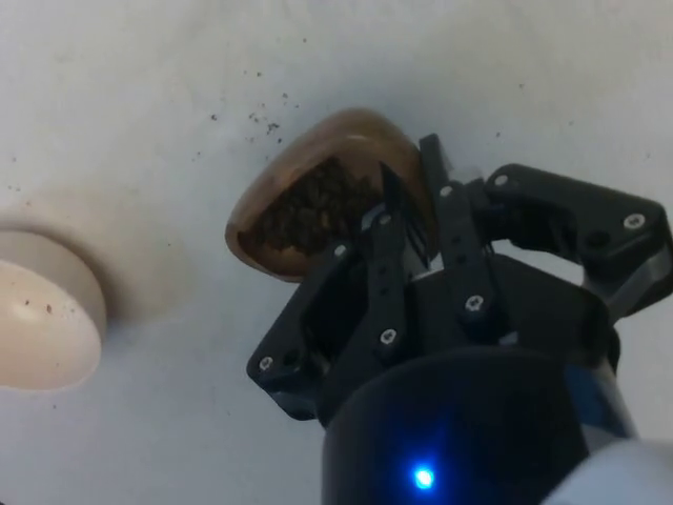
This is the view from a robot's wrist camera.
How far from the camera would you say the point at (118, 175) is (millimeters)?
386 mm from the camera.
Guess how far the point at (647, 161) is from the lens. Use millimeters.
Around 357 mm.
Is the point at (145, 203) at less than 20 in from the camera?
yep
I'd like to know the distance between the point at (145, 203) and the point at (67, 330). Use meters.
That's roughly 0.127 m.
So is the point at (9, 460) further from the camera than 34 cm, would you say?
yep
